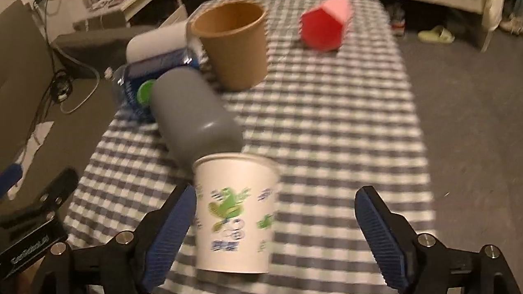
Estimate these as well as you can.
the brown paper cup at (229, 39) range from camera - 25.3 centimeters
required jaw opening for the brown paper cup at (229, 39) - 7.3 centimeters
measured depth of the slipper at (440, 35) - 118.4 centimeters
